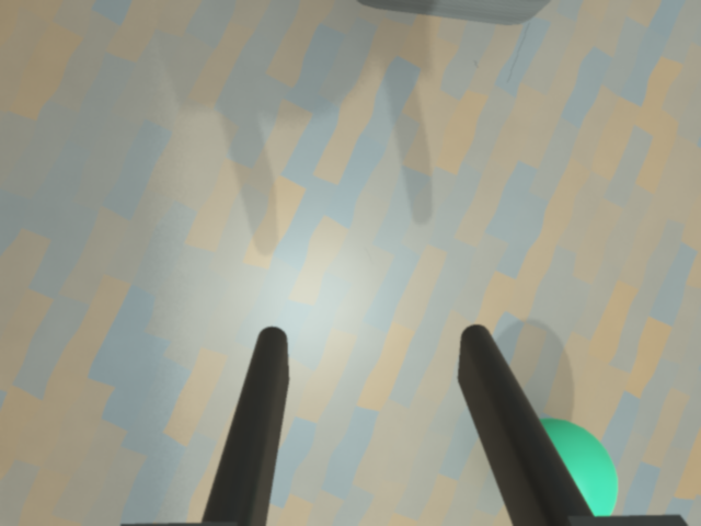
Roughly how far is the surface at (253, 209) from the surface at (365, 111) in the actual scene in millimetres?
60
Does the surface at (253, 209) sit beyond the 390 millimetres mark from the camera? Write 1 for yes and 0 for no.
0
need distance the surface at (463, 429) to the surface at (219, 7)
Answer in millimetres.
193
Are the camera and the surface at (424, 109) more than 100 millimetres apart? Write 1 for yes and 0 for no.
1
what is distance of the surface at (219, 7) to the camera
Answer in millimetres.
202
Measure the straight-line distance from the surface at (374, 384) to the surface at (306, 141). Answer in millimetres.
100
camera to the surface at (306, 141) distance pls
Answer in millimetres.
208
